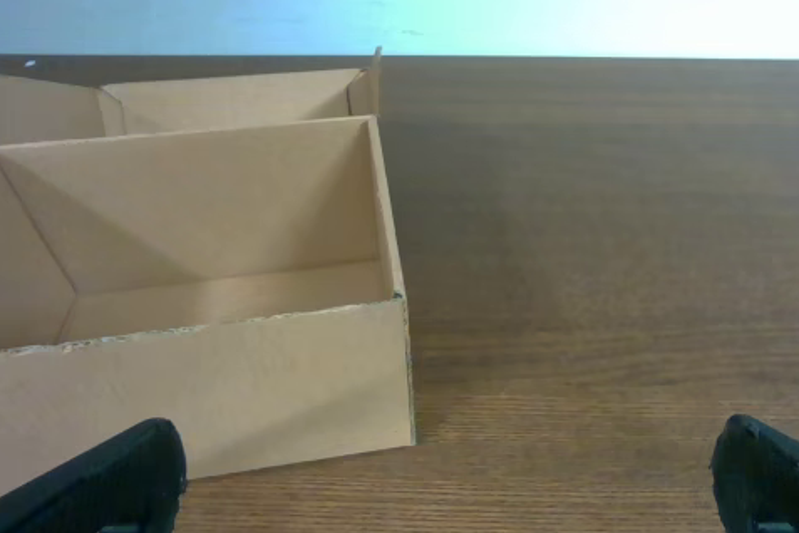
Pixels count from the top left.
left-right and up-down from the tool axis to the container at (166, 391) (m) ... left: 0.102, then down: 0.058
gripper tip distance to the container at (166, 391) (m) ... 0.142
